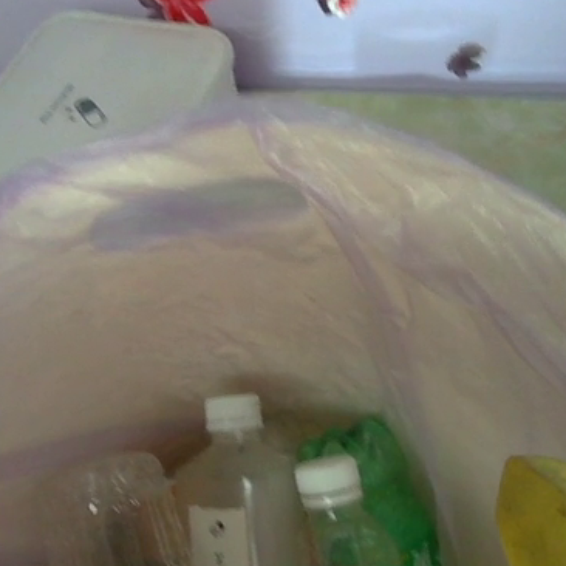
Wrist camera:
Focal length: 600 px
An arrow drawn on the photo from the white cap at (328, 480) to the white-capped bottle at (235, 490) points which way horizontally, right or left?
Left.
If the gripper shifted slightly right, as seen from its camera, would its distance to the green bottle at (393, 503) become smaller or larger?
Smaller.
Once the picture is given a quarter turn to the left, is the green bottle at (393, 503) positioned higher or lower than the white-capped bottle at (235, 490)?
Higher.
